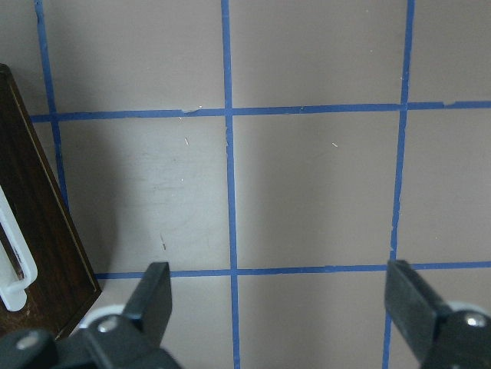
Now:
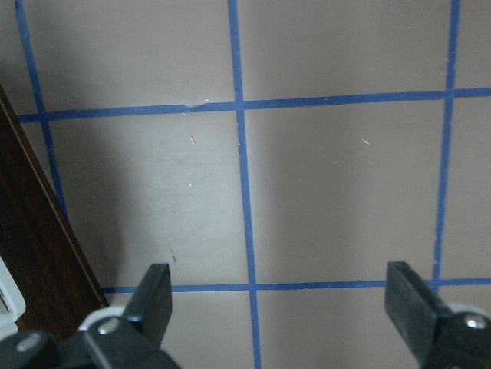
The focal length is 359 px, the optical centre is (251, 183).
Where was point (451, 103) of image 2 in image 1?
[405, 114]
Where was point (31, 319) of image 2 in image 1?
[37, 291]
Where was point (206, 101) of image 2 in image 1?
[200, 107]
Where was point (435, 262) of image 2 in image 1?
[391, 249]
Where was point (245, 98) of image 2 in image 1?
[233, 106]
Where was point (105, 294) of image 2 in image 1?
[98, 280]
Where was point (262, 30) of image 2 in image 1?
[249, 49]
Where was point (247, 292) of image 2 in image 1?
[228, 277]
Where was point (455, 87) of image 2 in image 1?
[408, 101]
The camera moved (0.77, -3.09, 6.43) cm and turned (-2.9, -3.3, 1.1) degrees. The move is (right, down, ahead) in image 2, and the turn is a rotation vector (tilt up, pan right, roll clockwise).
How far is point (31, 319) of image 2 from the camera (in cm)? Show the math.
Match in image 1: (37, 291)
Lens distortion: small
With the camera's turn undone = (37, 291) rotated by (2.9, 3.3, -1.1) degrees = (69, 272)
Disparity in y = 272 − 319 = -47 px
Pixels from centre = 272 − 183 = 89 px
Depth = (focal length × move down − pixels from centre × move ahead) / disparity = (359 × (-3.09) − 89 × 6.43) / (-47) = (-1109.31 − 572.27) / (-47) = -1681.58 / (-47) = 35.8 cm
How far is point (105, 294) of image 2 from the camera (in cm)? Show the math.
Match in image 1: (98, 280)
Lens distortion: small
With the camera's turn undone = (98, 280) rotated by (2.9, 3.3, -1.1) degrees = (125, 261)
Disparity in y = 261 − 294 = -33 px
Pixels from centre = 261 − 183 = 78 px
Depth = (focal length × move down − pixels from centre × move ahead) / disparity = (359 × (-3.09) − 78 × 6.43) / (-33) = (-1109.31 − 501.54) / (-33) = -1610.85 / (-33) = 48.8 cm
